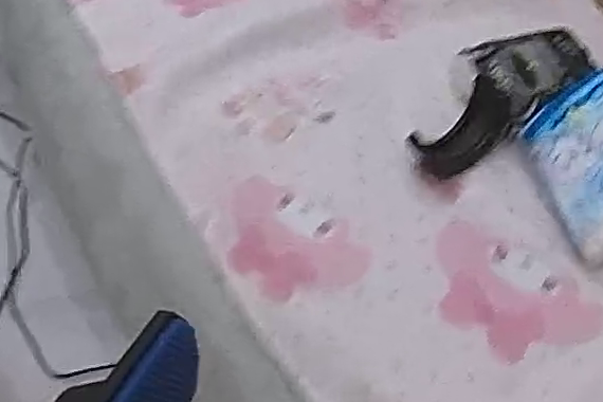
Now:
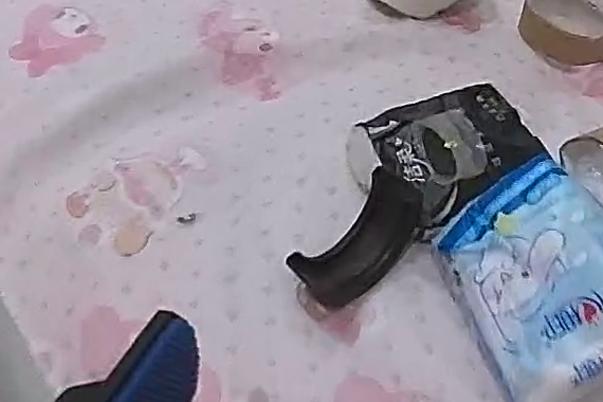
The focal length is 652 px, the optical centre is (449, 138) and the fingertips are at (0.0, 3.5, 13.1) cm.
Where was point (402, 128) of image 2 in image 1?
[496, 53]
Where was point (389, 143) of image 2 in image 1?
[486, 63]
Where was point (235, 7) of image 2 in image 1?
out of view
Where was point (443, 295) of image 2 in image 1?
[525, 174]
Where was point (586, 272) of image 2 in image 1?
out of view
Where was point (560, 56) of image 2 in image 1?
out of view
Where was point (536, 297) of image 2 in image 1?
[595, 165]
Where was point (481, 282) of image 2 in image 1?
[555, 159]
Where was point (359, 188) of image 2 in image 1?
[461, 98]
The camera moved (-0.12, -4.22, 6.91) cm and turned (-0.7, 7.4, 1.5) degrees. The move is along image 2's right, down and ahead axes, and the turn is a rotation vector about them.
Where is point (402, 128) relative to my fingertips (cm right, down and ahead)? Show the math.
In image 1: (496, 53)
Lens distortion: small
Corrected for the turn = (496, 53) rotated by (0.7, -7.4, -1.5) degrees = (409, 45)
Parallax in y = 45 - 128 = -83 px
Pixels from centre = 45 - 138 = -93 px
Depth = (focal length * move down - pixels from centre * move ahead) / parallax = (652 * (-4.22) - (-93) * 6.91) / (-83) = (-2751.44 - (-642.63)) / (-83) = -2108.81 / (-83) = 25.4 cm
Right of the camera = (x - centre x) * depth / focal length = (402 - 449) * 25.4 / 652 = -1.8 cm
Down from the camera = (y - centre y) * depth / focal length = (128 - 138) * 25.4 / 652 = -0.4 cm
From the fingertips = (right, down, depth) - fingertips = (-1.8, -0.4, 25.4) - (0.0, 3.5, 13.1) = (-1.8, -3.9, 12.3) cm
Between the fingers? no
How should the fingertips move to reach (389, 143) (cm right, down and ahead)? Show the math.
In image 1: (486, 63)
Lens distortion: small
Corrected for the turn = (486, 63) rotated by (0.7, -7.4, -1.5) degrees = (400, 55)
Parallax in y = 55 - 143 = -88 px
Pixels from centre = 55 - 138 = -83 px
Depth = (focal length * move down - pixels from centre * move ahead) / parallax = (652 * (-4.22) - (-83) * 6.91) / (-88) = (-2751.44 - (-573.53)) / (-88) = -2177.91 / (-88) = 24.7 cm
Right of the camera = (x - centre x) * depth / focal length = (389 - 449) * 24.7 / 652 = -2.3 cm
Down from the camera = (y - centre y) * depth / focal length = (143 - 138) * 24.7 / 652 = 0.2 cm
From the fingertips = (right, down, depth) - fingertips = (-2.3, 0.2, 24.7) - (0.0, 3.5, 13.1) = (-2.3, -3.3, 11.6) cm
Between the fingers? no
